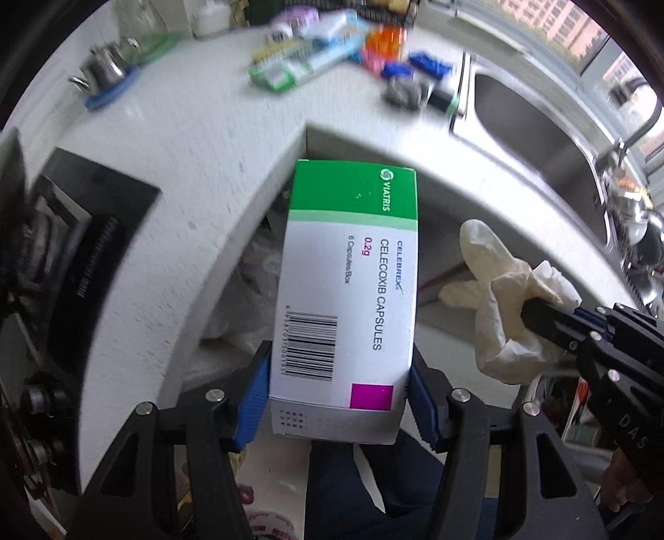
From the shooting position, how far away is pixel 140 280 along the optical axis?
0.17m

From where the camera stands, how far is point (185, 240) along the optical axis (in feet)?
0.59

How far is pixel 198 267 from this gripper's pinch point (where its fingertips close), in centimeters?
12.3

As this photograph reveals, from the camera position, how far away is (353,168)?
9.3 centimetres

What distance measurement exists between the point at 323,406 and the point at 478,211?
258 mm

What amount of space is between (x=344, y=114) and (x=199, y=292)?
0.23 meters

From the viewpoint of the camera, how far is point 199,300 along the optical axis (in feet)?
0.61

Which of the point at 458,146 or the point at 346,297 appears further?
the point at 458,146

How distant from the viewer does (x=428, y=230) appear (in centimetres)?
34.7

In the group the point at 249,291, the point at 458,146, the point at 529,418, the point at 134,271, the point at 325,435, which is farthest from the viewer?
the point at 249,291

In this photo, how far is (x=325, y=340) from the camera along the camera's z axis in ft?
0.27

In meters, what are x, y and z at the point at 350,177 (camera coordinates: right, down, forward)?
(0.006, -0.038, 0.092)

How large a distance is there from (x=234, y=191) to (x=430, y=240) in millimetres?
296

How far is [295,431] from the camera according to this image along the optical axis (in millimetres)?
80

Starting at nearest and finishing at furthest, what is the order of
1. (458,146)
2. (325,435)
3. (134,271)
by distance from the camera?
(325,435)
(134,271)
(458,146)

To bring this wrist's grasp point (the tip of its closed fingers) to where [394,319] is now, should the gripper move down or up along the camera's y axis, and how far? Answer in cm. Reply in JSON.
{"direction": "up", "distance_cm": 2.1}

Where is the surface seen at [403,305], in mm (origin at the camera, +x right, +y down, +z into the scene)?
(24, 10, 86)

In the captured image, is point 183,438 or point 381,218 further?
point 381,218

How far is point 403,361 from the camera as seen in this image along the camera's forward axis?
84 mm

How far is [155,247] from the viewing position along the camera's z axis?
0.578 feet

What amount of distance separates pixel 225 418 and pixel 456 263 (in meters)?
0.42

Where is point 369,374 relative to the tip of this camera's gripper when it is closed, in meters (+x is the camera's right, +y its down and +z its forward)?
(0.012, -0.001, -0.048)

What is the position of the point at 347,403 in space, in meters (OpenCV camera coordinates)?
(0.005, 0.043, 0.081)

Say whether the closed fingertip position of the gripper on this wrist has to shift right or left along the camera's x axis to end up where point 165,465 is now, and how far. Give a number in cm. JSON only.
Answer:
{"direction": "left", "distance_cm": 4.6}

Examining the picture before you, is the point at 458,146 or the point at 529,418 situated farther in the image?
the point at 458,146

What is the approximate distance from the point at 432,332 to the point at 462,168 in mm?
840

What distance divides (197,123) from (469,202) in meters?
0.31
